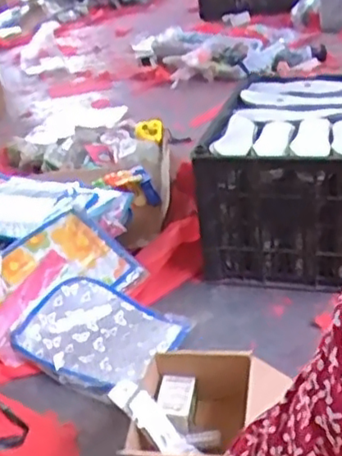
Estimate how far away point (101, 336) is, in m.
1.107
